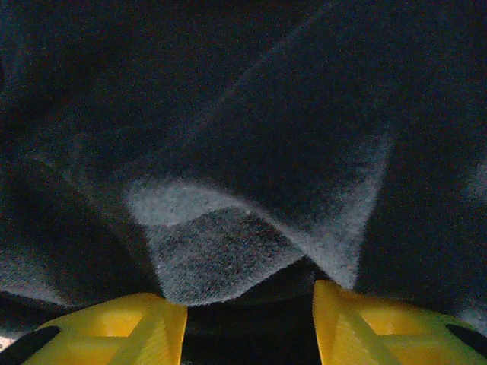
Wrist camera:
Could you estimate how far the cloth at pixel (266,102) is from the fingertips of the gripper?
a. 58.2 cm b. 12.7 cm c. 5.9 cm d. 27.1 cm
c

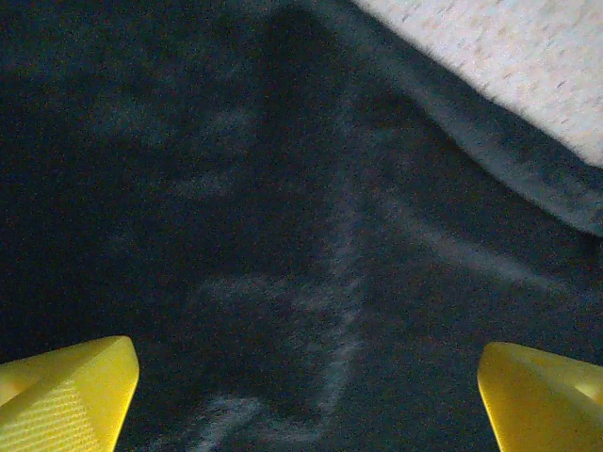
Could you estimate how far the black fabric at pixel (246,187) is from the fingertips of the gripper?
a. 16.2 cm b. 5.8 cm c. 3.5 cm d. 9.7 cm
b

